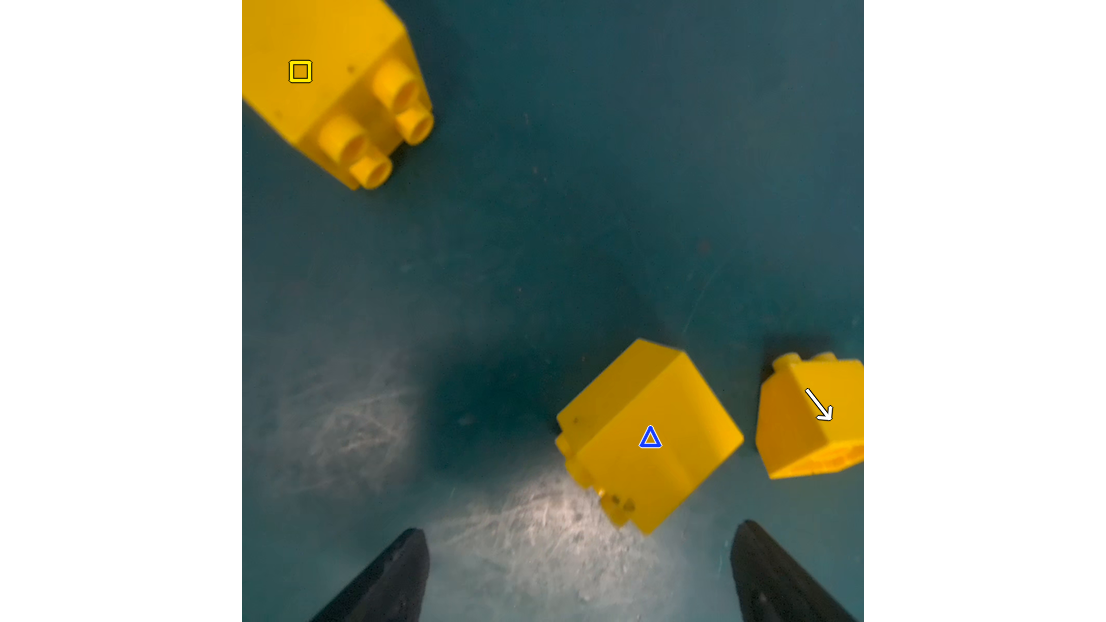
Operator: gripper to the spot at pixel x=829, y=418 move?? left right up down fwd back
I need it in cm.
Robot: You'd move 8.0 cm to the right, 1.3 cm up and 2.4 cm forward.
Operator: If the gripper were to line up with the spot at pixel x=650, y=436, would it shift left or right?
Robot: Right, as far as I can tell.
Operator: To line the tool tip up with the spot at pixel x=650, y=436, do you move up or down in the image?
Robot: Should be up.
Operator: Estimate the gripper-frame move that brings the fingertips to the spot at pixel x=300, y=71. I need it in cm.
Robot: Move 5.3 cm to the left, 9.8 cm up and 1.8 cm forward.
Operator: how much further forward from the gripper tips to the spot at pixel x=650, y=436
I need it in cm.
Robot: Something like 0.7 cm.
